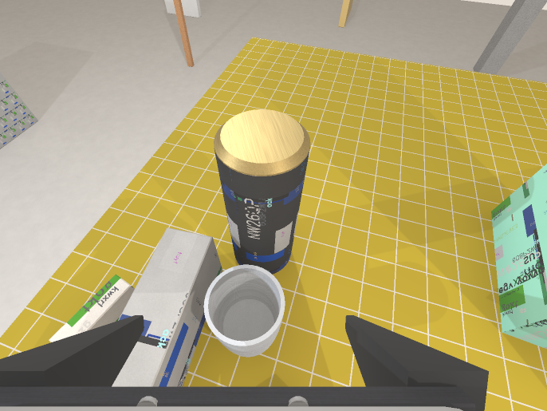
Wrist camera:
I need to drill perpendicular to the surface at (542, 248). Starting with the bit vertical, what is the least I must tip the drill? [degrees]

Roughly 90°

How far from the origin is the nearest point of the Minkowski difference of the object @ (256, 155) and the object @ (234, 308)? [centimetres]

Roughly 1.6 cm

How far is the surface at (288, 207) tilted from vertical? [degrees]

Roughly 0°

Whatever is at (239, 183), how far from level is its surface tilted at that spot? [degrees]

Roughly 90°

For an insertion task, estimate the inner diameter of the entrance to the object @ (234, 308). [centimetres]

Roughly 4.5 cm

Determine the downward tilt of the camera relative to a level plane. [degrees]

Roughly 52°

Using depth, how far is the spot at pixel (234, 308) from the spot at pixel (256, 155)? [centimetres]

Roughly 13.7 cm

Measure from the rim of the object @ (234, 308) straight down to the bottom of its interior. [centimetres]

Roughly 5.7 cm

